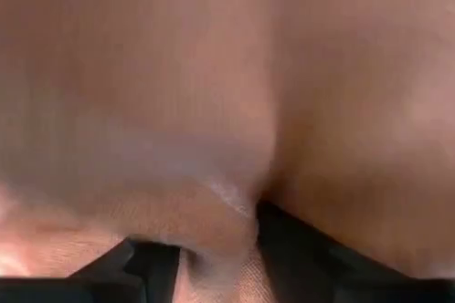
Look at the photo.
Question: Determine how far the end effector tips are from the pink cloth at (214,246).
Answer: 1.3 cm

